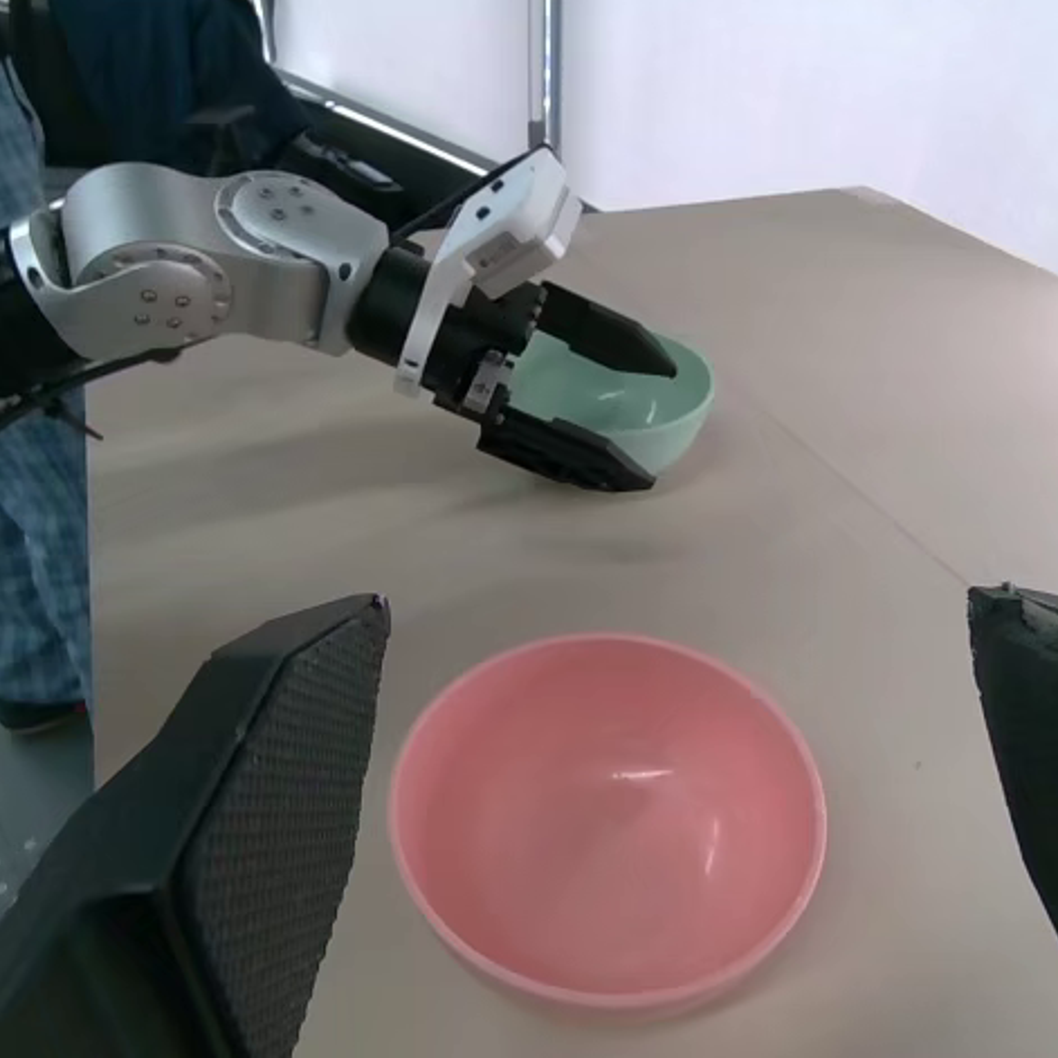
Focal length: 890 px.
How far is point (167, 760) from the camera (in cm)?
6.5
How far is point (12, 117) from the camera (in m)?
0.80
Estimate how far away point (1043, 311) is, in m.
0.72
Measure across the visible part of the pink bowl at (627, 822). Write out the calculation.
Physical size ≈ 13.4 cm
Endpoints: (389, 822), (825, 822)
Apparent size = 825 - 389 = 436 px
